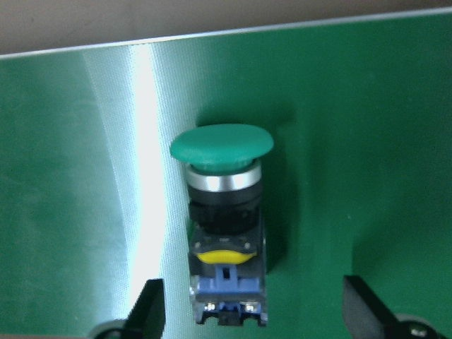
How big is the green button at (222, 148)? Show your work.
True span ≈ 3.8 cm
Edge pixels: (171, 152), (272, 145)
Span in the image = √((272 − 171)² + (152 − 145)²) = 101 px
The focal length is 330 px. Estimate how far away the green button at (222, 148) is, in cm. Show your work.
Distance = focal length × true span / span in the image = 330 × 3.8 / 101 = 12.4 cm
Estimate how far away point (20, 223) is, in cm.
16.3
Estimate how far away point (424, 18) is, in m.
0.116
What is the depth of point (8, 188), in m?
0.157
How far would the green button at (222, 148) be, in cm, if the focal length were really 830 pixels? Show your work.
Distance = focal length × true span / span in the image = 830 × 3.8 / 101 = 31.2 cm
